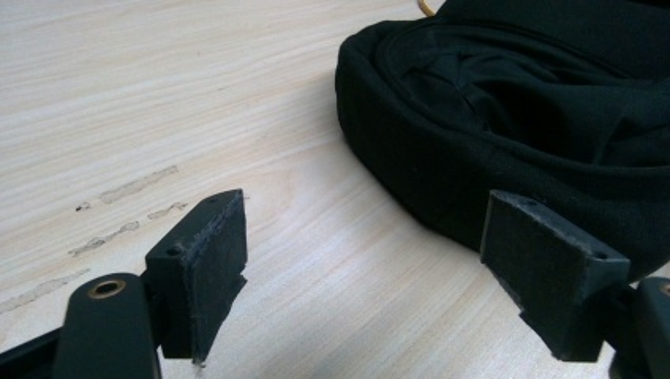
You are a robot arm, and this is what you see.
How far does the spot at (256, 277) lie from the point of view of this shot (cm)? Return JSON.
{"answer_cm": 15.3}
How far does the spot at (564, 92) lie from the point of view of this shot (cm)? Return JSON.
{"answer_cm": 18.5}
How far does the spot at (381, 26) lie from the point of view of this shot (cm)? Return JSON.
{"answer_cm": 23.4}
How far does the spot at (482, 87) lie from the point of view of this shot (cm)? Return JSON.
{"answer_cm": 20.6}
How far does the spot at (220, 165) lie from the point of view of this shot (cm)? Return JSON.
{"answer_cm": 19.5}
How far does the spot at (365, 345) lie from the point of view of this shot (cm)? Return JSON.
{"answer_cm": 14.0}
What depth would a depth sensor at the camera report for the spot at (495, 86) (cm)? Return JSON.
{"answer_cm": 20.4}
